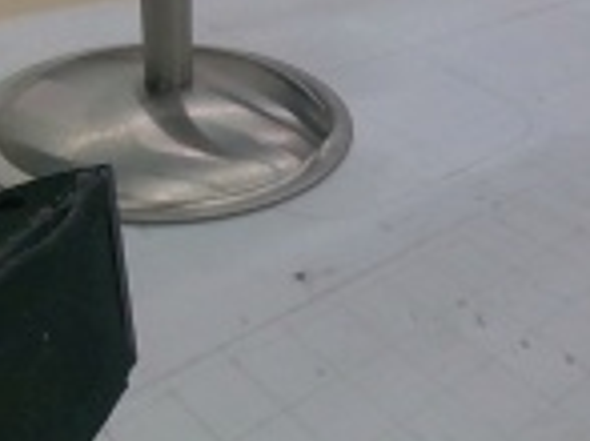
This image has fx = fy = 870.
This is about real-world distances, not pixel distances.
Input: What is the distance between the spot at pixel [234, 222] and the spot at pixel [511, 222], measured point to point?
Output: I get 10 centimetres.
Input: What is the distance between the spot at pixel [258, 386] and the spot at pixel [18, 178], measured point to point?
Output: I get 13 centimetres.
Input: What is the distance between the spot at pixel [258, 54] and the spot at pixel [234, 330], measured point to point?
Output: I get 21 centimetres.
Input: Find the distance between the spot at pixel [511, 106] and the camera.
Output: Close to 41 centimetres.
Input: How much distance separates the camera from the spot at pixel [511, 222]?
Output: Close to 32 centimetres.
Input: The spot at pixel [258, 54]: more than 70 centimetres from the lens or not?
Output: No.
